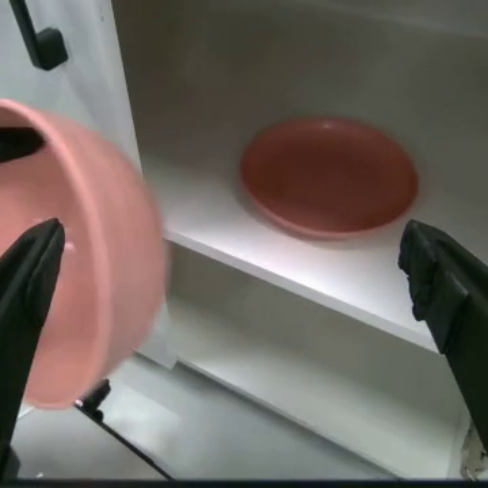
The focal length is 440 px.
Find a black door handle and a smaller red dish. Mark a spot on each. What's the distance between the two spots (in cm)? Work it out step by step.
Black door handle: pixel (45, 42), depth ≈ 26.3 cm
Smaller red dish: pixel (328, 171), depth ≈ 42.1 cm
Difference across the image ≈ 22.4 cm
Depth difference = 42.1 - 26.3 = 15.8 cm
Total distance = √(difference across the image² + depth difference²) = √(22.4² + 15.8²) = 27.4 cm
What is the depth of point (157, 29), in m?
0.609
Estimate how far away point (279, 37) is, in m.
0.577
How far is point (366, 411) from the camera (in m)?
0.566
